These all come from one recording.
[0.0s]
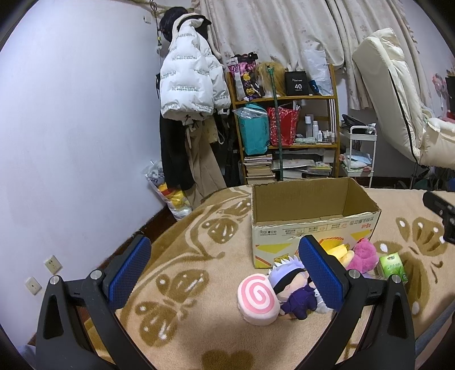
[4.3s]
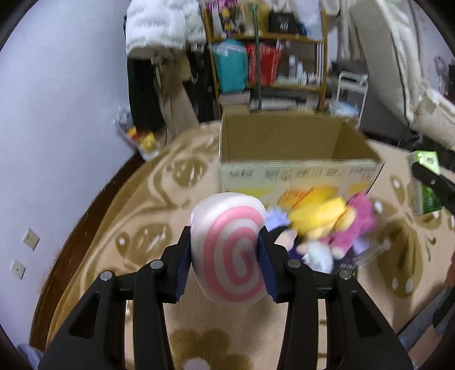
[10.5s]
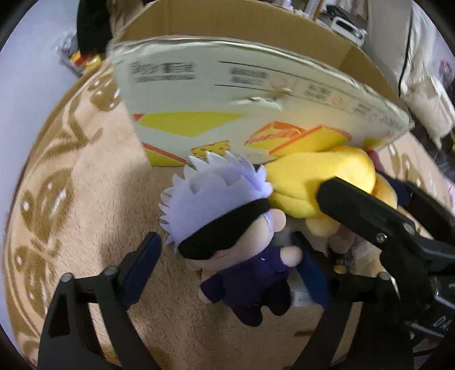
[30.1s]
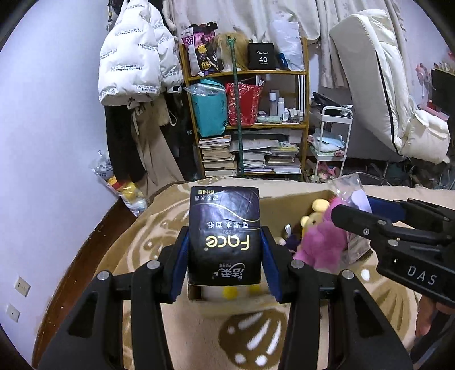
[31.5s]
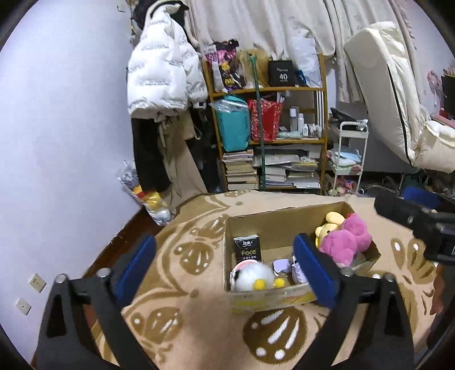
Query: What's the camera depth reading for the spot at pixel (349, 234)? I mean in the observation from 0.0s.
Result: about 24.5 centimetres
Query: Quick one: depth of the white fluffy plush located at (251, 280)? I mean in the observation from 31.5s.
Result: about 19.8 centimetres
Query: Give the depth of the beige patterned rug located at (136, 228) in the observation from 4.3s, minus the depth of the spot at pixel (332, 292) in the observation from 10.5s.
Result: 23.5 centimetres
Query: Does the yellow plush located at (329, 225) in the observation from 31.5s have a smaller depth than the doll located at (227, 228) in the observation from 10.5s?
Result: no
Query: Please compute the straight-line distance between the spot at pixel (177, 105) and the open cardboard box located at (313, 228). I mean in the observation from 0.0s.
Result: about 75.1 centimetres
